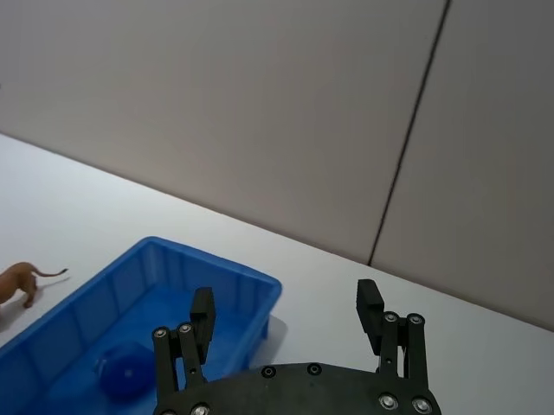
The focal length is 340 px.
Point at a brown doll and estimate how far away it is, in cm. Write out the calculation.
Pixel: (16, 282)
Opposite edges: (28, 307), (34, 265)
Size in pixels = √((34 − 28)² + (307 − 265)²) = 42 px
True size ≈ 4.7 cm
Depth = focal length × true size ÷ size in pixels = 340 × 4.7 ÷ 42 = 38.0 cm
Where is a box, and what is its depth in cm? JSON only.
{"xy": [216, 277], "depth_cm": 38.4}
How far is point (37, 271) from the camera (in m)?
0.406
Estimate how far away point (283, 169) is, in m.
0.509
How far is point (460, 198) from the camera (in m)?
0.417
